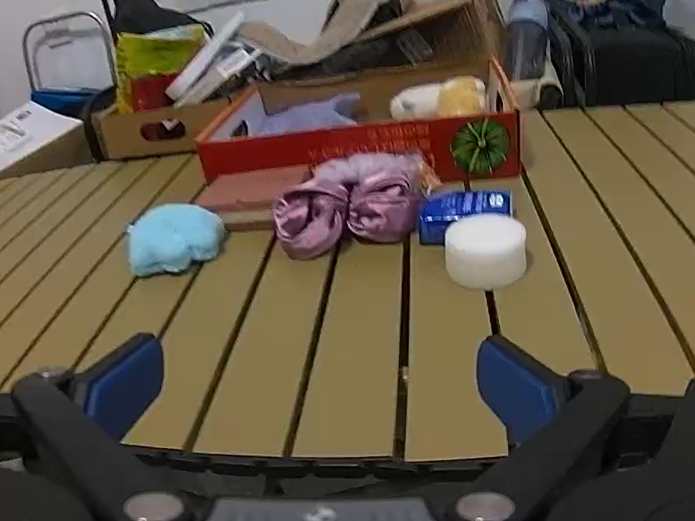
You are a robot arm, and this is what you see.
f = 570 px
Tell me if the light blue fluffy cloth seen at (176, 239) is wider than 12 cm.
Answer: no
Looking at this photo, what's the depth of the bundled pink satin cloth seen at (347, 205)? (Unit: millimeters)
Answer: 483 mm
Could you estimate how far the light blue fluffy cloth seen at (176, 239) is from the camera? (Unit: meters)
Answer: 0.481 m
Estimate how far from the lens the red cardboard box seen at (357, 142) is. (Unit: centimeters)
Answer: 54.5 cm
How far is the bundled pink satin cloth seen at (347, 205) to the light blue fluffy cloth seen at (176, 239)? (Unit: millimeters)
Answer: 151 mm
